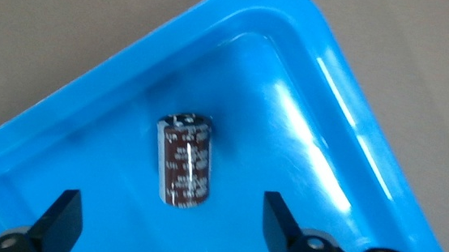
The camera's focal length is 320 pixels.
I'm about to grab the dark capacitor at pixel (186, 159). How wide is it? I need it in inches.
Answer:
~1.1in
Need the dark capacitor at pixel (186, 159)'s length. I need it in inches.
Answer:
~2.0in
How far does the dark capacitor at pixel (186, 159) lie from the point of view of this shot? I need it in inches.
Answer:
~6.5in
